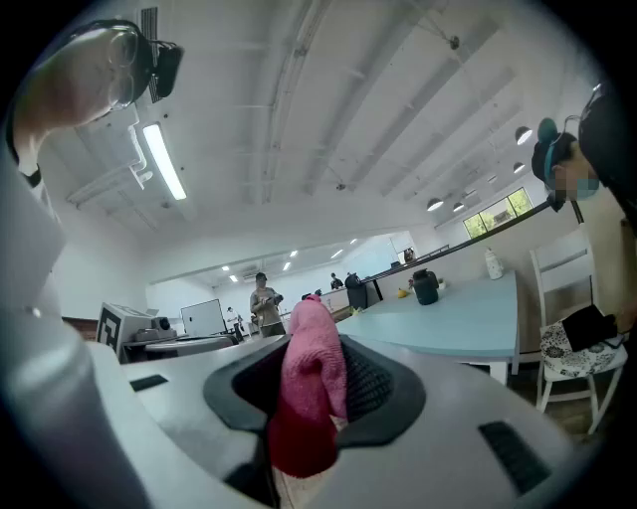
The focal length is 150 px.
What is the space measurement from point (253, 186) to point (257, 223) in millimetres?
785

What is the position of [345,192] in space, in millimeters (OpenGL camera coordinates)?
(828, 1971, -4186)

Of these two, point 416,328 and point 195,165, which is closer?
point 416,328

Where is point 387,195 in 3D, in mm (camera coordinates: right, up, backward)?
(2409, 2197, -4687)

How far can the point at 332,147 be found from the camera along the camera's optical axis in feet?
8.26

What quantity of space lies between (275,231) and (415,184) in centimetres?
497.6

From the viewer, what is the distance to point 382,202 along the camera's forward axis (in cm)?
471.0

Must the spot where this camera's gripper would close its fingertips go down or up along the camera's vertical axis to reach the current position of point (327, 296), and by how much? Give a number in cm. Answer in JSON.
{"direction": "down", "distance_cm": 66.5}

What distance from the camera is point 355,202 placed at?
4.23 m

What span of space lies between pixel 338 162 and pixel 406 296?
3212mm

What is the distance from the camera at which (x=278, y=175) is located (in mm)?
2829

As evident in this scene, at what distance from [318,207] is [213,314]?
12.785ft

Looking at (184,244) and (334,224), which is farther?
(334,224)

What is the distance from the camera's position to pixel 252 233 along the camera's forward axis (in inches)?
119.32

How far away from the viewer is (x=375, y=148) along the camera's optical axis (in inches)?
118.66

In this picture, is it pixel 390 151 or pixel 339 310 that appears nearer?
pixel 339 310

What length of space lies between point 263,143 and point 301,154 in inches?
33.76

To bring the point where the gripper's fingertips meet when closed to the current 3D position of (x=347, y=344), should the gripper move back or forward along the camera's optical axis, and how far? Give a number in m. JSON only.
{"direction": "back", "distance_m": 0.027}

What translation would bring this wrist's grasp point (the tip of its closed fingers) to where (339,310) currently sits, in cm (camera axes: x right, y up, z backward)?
(32.5, -69.6, -198.2)

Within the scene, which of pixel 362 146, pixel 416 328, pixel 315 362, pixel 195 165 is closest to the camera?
pixel 315 362

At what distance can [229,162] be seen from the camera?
2.09m

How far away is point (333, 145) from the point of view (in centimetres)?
247.6

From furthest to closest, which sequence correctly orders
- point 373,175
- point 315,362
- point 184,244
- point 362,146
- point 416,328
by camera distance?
1. point 373,175
2. point 362,146
3. point 184,244
4. point 416,328
5. point 315,362

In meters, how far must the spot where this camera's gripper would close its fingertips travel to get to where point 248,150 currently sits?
2.87

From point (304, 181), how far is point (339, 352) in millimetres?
3547

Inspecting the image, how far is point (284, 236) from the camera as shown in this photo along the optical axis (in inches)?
128.23

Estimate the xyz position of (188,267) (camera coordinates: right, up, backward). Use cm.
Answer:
(-258.4, -18.1, -246.1)
